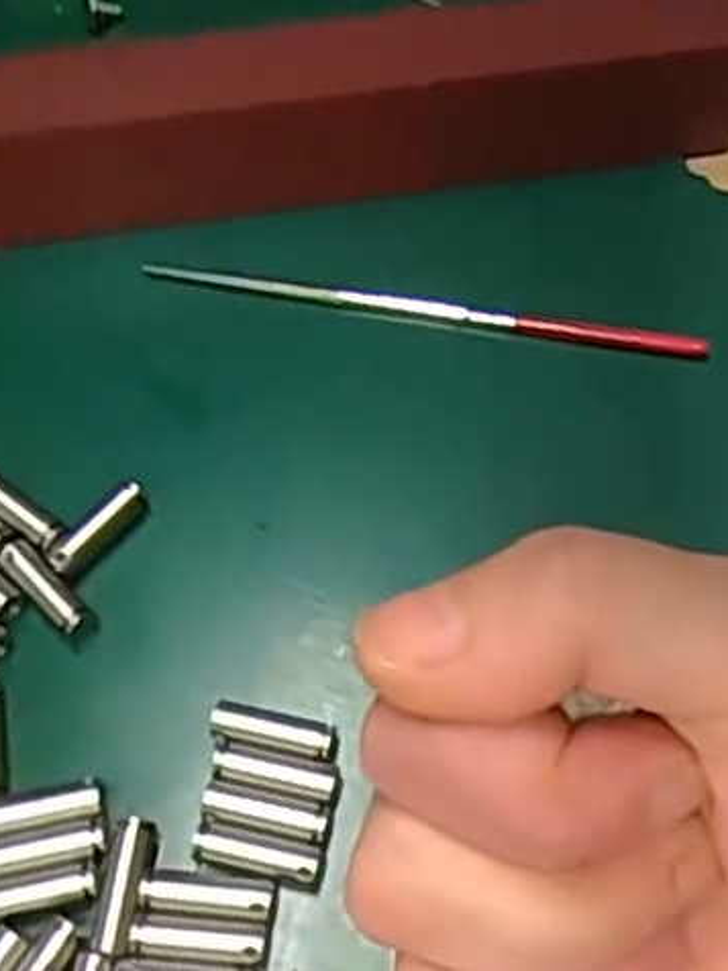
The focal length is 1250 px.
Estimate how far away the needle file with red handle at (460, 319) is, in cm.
30.2
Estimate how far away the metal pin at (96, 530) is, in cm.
27.0
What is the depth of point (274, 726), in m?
0.249
